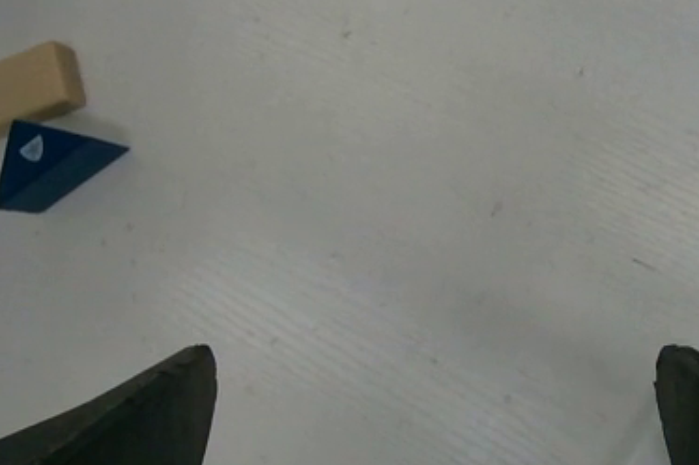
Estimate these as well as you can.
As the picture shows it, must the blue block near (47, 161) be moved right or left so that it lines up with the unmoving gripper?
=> Right.
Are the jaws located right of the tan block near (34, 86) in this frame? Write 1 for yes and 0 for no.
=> 1
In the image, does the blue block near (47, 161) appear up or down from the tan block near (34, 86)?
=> Down.
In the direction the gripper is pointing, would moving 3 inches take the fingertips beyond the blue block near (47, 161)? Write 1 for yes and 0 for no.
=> 0
